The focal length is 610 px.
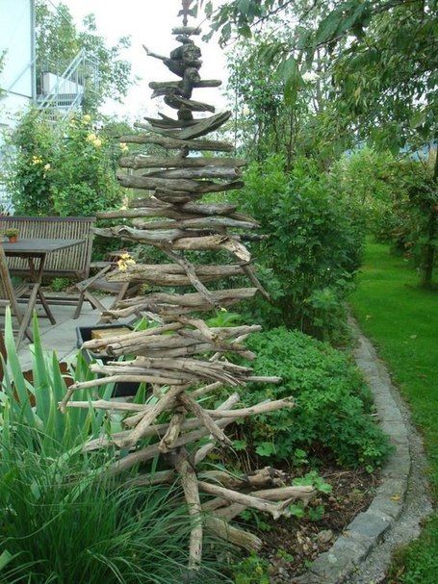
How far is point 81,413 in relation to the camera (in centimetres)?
277

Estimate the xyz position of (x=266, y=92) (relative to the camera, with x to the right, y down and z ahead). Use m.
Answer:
(0.85, -3.58, 10.93)

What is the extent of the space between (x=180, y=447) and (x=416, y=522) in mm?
1369

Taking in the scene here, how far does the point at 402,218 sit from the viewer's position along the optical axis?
1109 centimetres

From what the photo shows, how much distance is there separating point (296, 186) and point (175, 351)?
11.4ft

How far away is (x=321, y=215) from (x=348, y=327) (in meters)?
1.47

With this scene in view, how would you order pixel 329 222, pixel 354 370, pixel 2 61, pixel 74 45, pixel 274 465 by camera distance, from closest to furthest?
pixel 274 465, pixel 354 370, pixel 329 222, pixel 2 61, pixel 74 45

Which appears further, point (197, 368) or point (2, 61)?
point (2, 61)

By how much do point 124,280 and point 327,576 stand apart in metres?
1.51

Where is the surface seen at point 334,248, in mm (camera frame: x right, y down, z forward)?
(1072, -402, 5645)

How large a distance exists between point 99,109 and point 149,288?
1379 centimetres

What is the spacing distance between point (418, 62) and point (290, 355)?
3269 mm

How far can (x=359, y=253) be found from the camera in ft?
25.9

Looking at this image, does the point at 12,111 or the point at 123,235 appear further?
the point at 12,111

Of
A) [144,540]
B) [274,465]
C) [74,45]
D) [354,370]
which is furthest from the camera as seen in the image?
[74,45]

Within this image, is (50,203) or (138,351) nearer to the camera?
(138,351)

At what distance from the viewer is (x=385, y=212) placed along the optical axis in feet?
46.9

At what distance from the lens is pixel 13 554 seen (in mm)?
1968

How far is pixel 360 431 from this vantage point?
139 inches

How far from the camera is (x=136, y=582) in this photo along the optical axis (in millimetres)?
2072

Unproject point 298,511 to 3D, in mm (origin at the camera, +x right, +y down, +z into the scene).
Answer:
(369, 1013, 2809)

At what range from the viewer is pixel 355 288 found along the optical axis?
245 inches

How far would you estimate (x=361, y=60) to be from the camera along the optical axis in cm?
363
